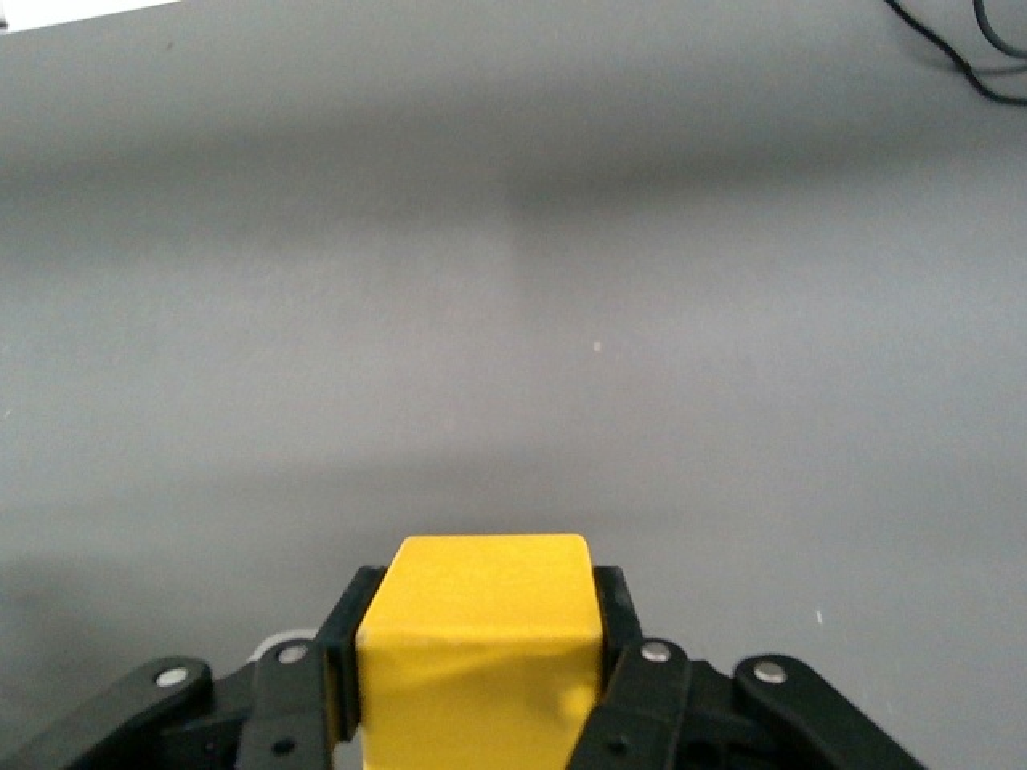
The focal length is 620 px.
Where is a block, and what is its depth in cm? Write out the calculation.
Position in the image: (478, 637)
Edges: (358, 652), (600, 652)
Size in the image = 600 - 358 = 242 px
Real size: about 4.6 cm
Depth = focal length * real size / size in the image = 620 * 4.6 / 242 = 11.8 cm
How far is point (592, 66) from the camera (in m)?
0.430
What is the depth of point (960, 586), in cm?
43.5
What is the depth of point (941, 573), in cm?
43.6
